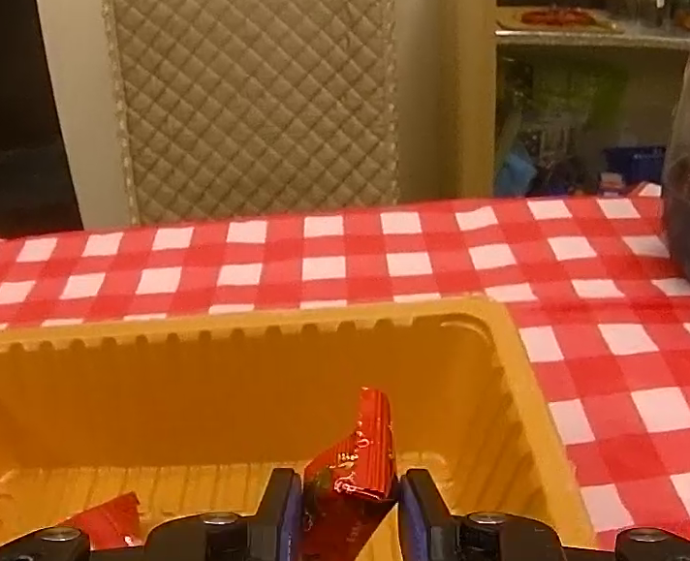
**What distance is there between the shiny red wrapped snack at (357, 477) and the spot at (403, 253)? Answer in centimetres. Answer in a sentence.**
The actual distance between the shiny red wrapped snack at (357, 477) and the spot at (403, 253) is close to 35.8 cm.

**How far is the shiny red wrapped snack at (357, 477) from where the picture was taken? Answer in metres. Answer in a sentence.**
Seen from the camera, the shiny red wrapped snack at (357, 477) lies at a depth of 0.132 m.

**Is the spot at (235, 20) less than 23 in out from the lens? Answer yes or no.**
no

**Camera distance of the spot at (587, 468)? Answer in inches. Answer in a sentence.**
The spot at (587, 468) has a depth from the camera of 12.0 in.

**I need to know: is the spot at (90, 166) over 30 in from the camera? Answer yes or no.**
yes

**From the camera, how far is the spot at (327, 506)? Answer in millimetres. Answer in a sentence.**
From where the picture was taken, the spot at (327, 506) is about 133 mm away.

